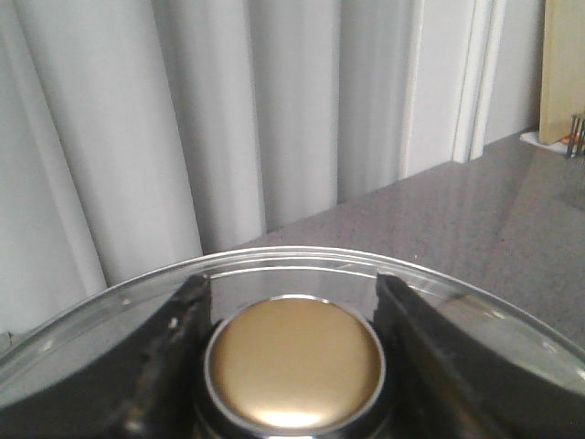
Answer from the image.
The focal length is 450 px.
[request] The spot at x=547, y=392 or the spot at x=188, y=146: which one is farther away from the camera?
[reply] The spot at x=188, y=146
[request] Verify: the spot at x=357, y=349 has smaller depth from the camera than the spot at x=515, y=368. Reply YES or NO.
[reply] NO
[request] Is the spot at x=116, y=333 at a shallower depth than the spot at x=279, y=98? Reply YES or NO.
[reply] YES
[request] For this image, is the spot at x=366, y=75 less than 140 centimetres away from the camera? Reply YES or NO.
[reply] YES
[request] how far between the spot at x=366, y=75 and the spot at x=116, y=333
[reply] About 53.9 centimetres
